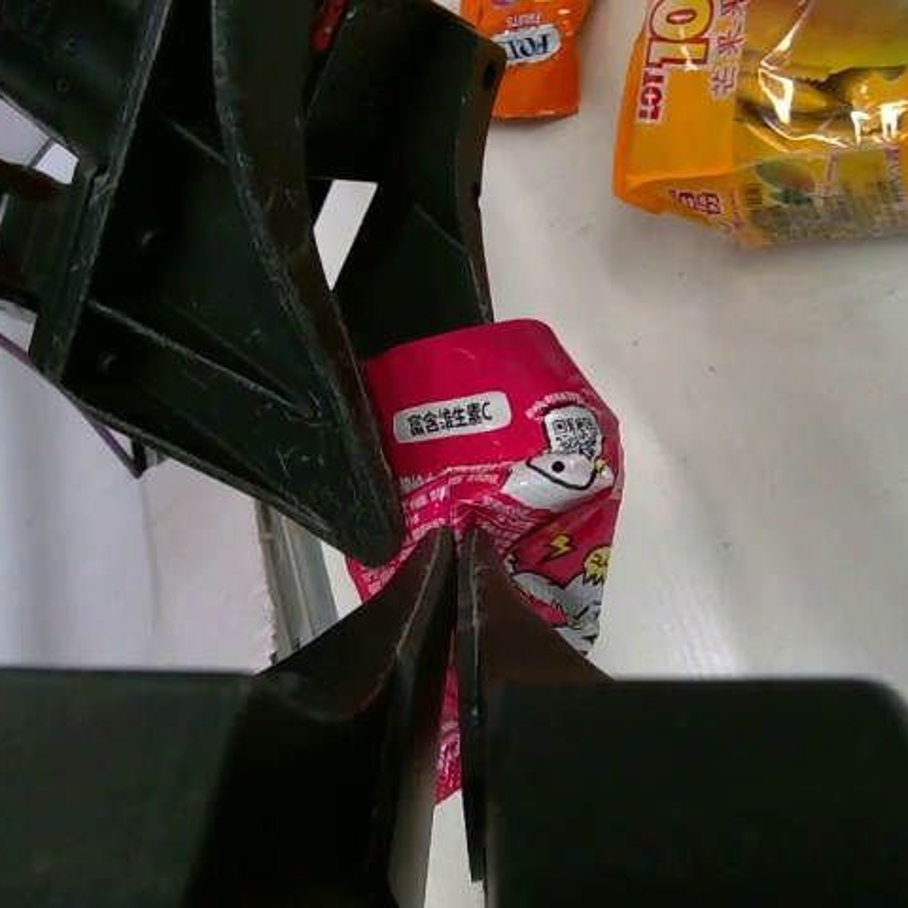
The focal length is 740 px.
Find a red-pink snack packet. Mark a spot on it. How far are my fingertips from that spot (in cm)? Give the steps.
Where the fingertips would meet: at (459, 548), depth ≈ 14.9 cm
Red-pink snack packet: at (519, 445), depth ≈ 15.3 cm
Forward = object depth − fingertip depth = 15.3 − 14.9 = 0.4 cm
Right of the fingertips ≈ 1.2 cm
Down from the fingertips ≈ -2.1 cm
Straight-line distance = √(forward² + right² + down²) = √(0.4² + 1.2² + (-2.1)²) = 2.5 cm
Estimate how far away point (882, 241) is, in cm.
27.5
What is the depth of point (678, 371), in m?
0.310
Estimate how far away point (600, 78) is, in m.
0.366
